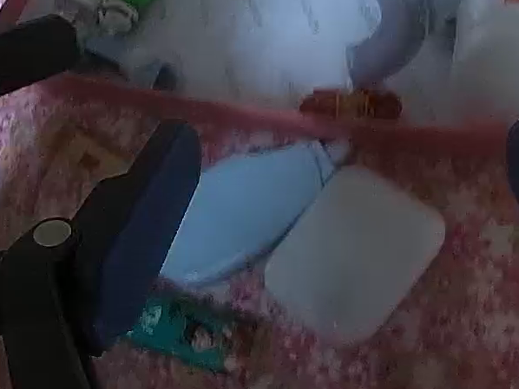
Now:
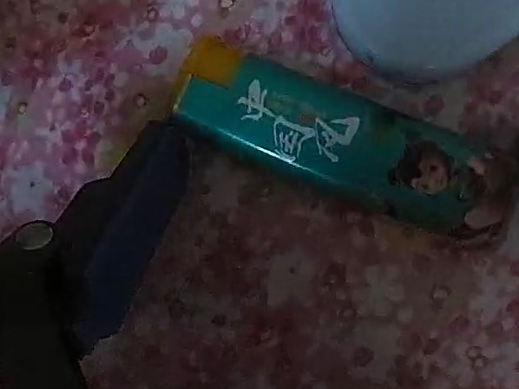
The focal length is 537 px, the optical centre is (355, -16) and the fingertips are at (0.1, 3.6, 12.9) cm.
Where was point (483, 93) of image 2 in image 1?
[239, 294]
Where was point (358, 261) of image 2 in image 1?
[162, 386]
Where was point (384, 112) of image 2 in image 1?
[177, 303]
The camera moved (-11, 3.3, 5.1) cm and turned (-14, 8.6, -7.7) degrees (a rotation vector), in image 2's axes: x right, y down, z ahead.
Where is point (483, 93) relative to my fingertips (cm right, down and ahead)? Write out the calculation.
In image 1: (239, 294)
Lens distortion: too large to triangulate
Depth by eye ≈ 12.5 cm
Right of the camera = (x - centre x) × depth / focal length = (483 - 355) × 12.5 / 537 = 3.0 cm
Down from the camera = (y - centre y) × depth / focal length = (93 - (-16)) × 12.5 / 537 = 2.5 cm
Offset = (right, down, depth) - fingertips = (3.0, 2.5, 12.5) - (0.1, 3.6, 12.9) = (2.9, -1.1, -0.4) cm
Between the fingers? maybe
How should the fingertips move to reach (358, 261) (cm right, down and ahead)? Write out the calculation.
In image 1: (162, 386)
Lens distortion: too large to triangulate
Depth by eye ≈ 11.0 cm
Right of the camera ≈ 0.1 cm
Down from the camera ≈ 6.3 cm
Offset = (right, down, depth) - fingertips = (0.1, 6.3, 11.0) - (0.1, 3.6, 12.9) = (0.0, 2.7, -1.9) cm
Between the fingers? no
